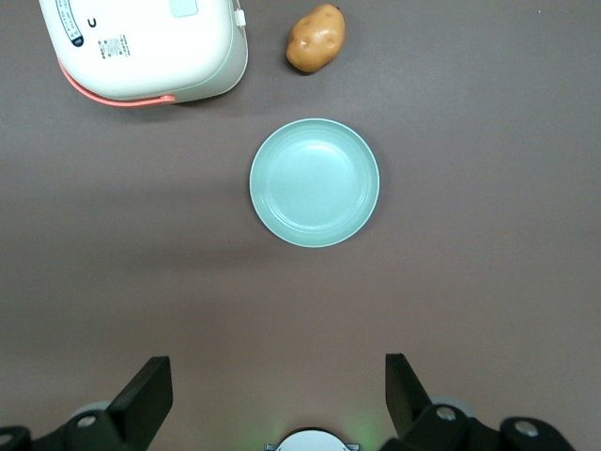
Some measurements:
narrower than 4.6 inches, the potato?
yes
